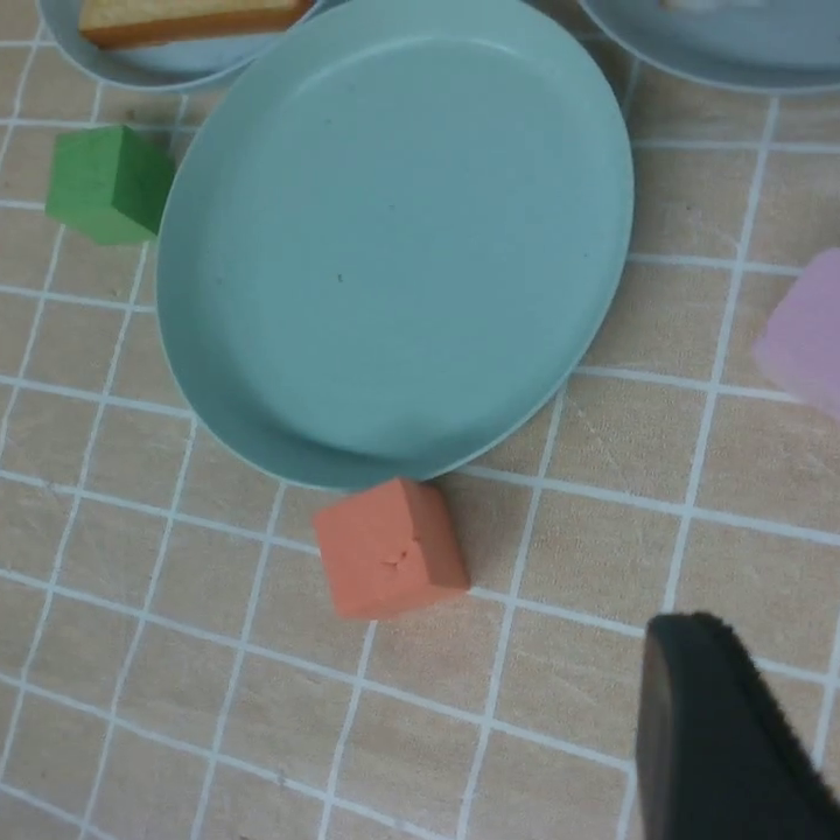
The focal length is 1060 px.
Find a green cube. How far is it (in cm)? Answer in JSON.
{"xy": [110, 167], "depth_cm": 42.9}
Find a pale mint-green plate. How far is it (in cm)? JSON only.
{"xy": [396, 231], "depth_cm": 39.9}
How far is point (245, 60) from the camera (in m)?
0.423
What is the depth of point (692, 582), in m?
0.326
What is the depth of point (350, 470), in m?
0.375
